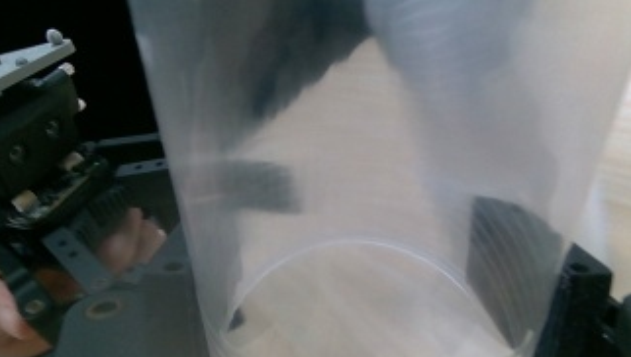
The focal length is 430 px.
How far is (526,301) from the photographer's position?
7.4 centimetres

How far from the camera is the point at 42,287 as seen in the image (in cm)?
15.4

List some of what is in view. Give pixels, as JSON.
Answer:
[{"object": "cup", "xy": [392, 201]}]

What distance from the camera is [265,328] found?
0.071 meters

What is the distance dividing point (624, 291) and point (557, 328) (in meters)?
0.159

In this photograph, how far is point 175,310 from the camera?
0.240 ft

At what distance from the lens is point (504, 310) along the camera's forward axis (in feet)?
0.242

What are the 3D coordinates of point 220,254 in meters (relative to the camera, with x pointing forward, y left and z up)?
(0.072, 0.016, -0.013)

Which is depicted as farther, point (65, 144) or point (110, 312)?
point (65, 144)

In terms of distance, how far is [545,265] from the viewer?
7.3 cm

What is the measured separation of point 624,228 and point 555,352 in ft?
0.608

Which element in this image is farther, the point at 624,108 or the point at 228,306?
the point at 624,108

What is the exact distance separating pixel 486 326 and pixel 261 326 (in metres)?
0.040

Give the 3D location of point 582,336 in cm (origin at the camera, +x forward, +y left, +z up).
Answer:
(7.4, -4.8, -2.8)

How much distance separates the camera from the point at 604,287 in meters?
0.072

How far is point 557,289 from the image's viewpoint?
7.6cm

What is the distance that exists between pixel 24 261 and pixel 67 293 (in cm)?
2.1
